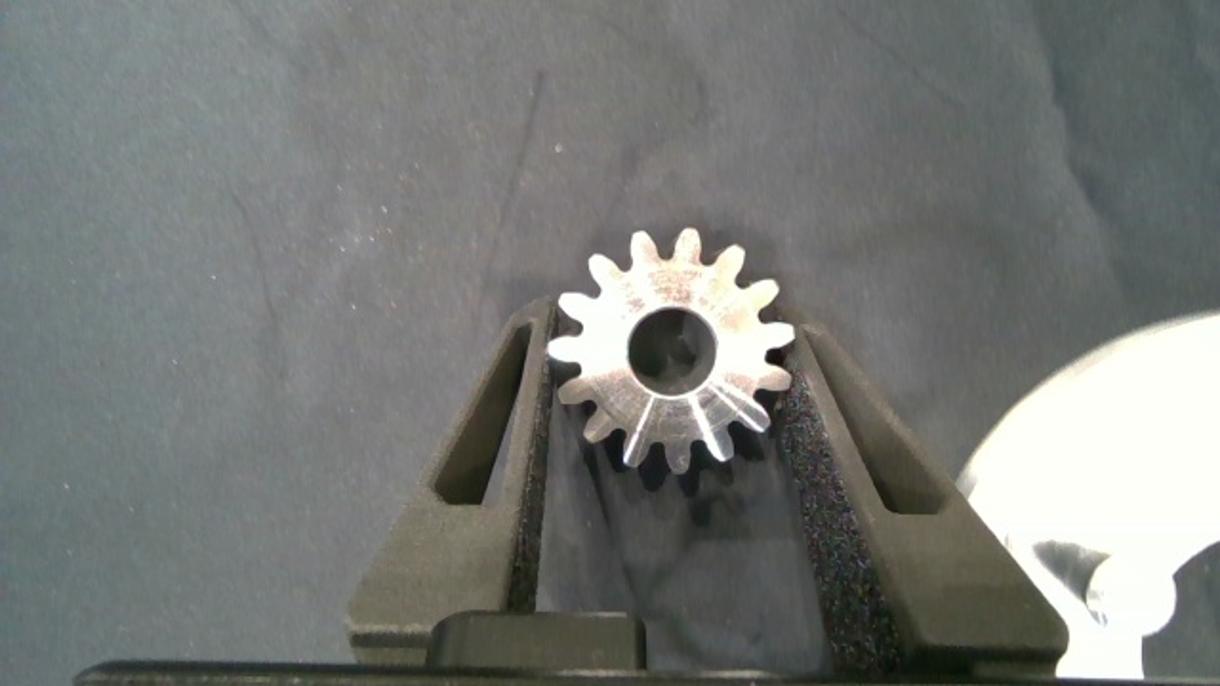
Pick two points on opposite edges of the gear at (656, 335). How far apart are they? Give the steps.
Actual span: about 4.1 cm
Edge pixels: (589, 268), (748, 427)
Span in pixels = sqrt((748 - 589)^2 + (427 - 268)^2) = 225 px
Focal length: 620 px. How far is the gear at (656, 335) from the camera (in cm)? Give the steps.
Distance from the camera = focal length * actual span / span in pixels = 620 * 4.1 / 225 = 11.3 cm
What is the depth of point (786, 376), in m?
0.111
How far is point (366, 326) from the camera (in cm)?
13.2
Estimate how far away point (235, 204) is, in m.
0.130
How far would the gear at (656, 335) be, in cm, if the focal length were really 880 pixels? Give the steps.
Distance from the camera = focal length * actual span / span in pixels = 880 * 4.1 / 225 = 16.0 cm
